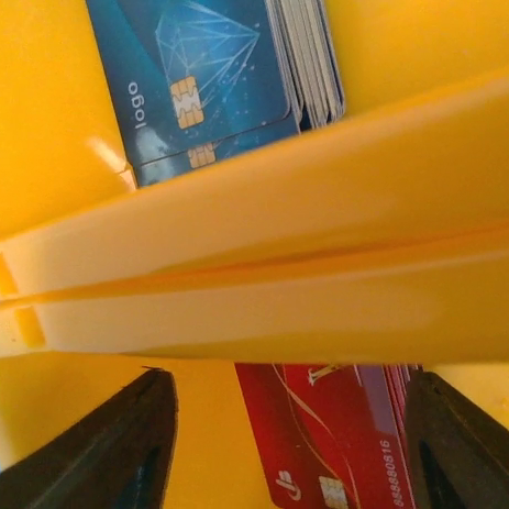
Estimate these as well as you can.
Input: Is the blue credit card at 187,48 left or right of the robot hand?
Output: left
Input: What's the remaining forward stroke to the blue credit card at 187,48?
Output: 36 mm
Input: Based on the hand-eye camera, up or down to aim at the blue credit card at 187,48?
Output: up
